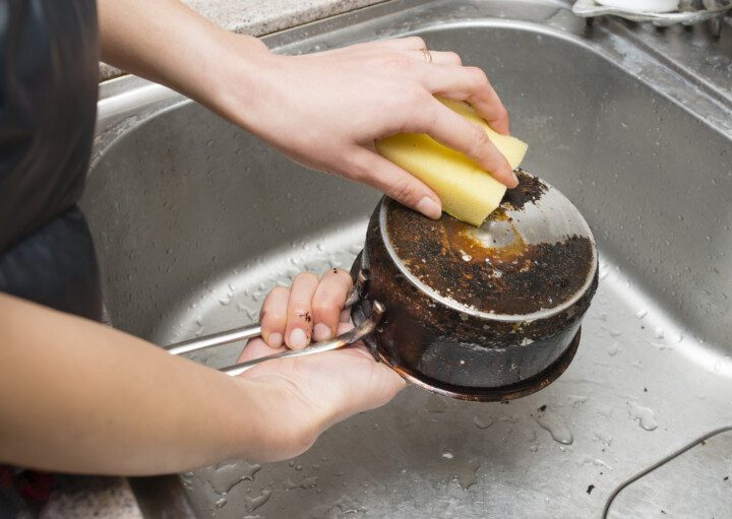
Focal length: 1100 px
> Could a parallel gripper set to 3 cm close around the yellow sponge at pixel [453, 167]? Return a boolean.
False
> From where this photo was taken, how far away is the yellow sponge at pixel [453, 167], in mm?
Somewhere near 689 mm.
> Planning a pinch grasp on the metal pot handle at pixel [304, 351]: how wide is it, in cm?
Close to 2.7 cm.
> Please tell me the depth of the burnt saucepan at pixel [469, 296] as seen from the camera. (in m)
0.650 m or so.
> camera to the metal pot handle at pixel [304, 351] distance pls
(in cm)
Looks like 69.5 cm.
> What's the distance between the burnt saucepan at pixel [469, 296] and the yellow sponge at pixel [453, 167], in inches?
3.5 in
